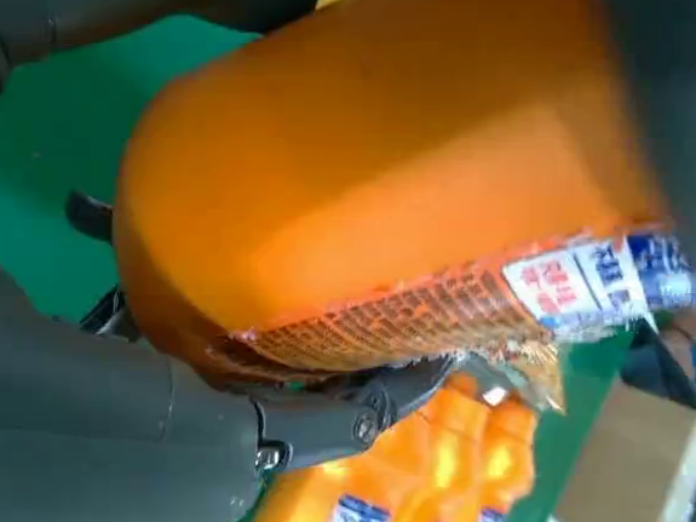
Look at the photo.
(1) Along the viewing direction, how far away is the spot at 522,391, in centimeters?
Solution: 45.8 centimeters.
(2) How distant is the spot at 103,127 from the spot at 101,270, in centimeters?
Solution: 5.9 centimeters.
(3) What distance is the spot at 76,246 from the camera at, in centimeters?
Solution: 20.8 centimeters.
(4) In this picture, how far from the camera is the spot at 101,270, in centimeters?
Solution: 21.7 centimeters.
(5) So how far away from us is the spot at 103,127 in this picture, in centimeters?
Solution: 20.6 centimeters.
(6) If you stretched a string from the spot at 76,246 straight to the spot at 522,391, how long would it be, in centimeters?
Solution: 38.0 centimeters.
